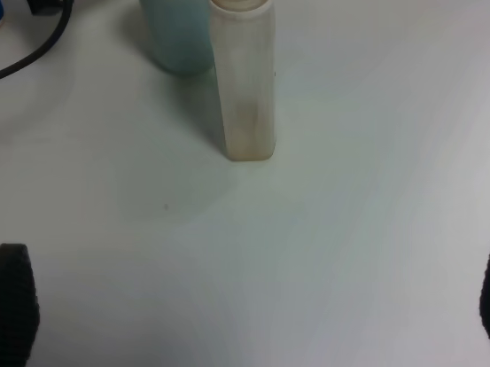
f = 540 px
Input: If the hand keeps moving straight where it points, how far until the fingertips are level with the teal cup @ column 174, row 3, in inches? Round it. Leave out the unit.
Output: 13
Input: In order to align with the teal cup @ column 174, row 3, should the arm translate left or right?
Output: left
